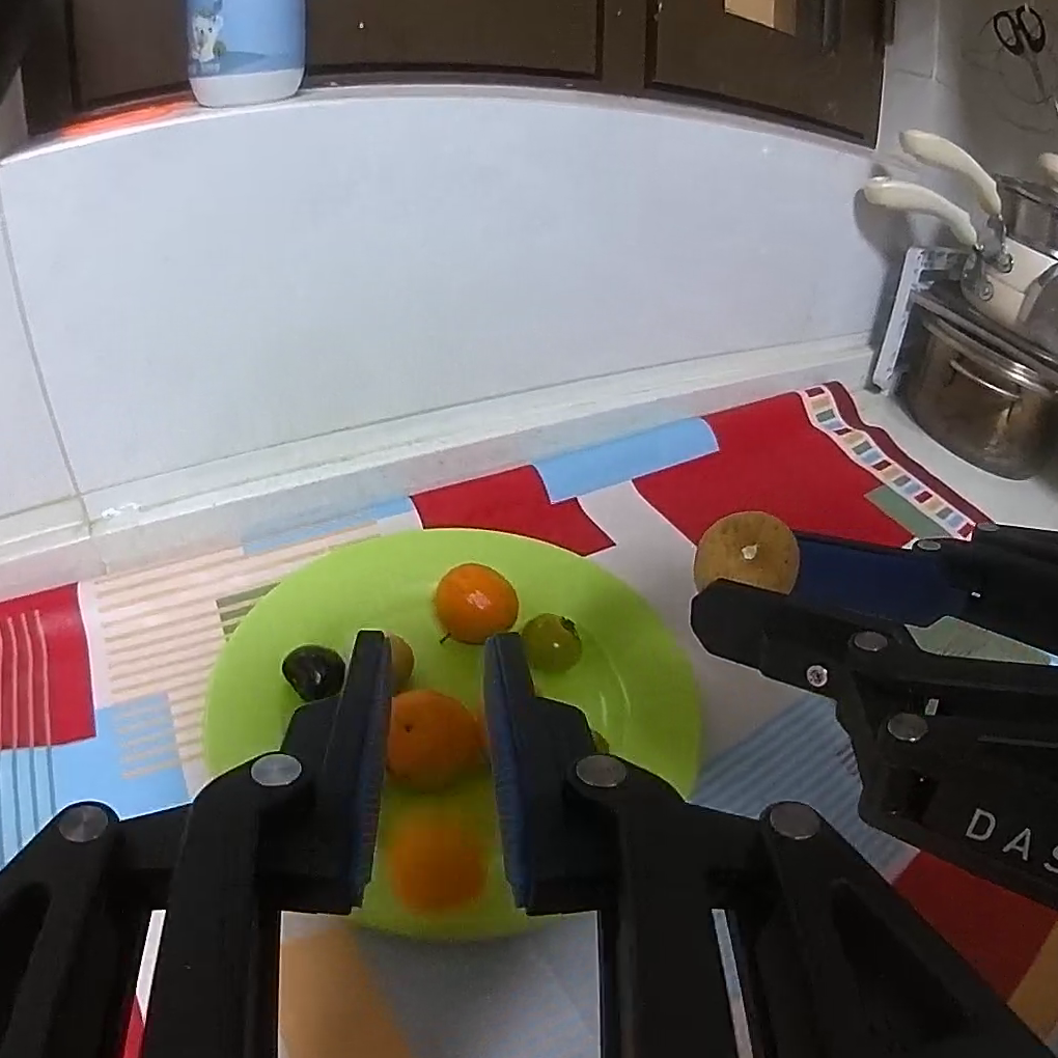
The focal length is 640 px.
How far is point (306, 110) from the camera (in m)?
0.256
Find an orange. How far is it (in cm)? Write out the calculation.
Position in the image: (475, 601)
Edge pixels: (438, 619), (511, 585)
Span in pixels = √((511 - 438)² + (619 - 585)²) = 81 px
Actual span ≈ 3.8 cm
Depth = focal length · actual span / span in pixels = 640 · 3.8 / 81 = 30.0 cm
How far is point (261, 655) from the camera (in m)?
0.284
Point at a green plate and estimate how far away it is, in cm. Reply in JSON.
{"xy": [637, 690], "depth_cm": 27.3}
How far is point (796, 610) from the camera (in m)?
0.114
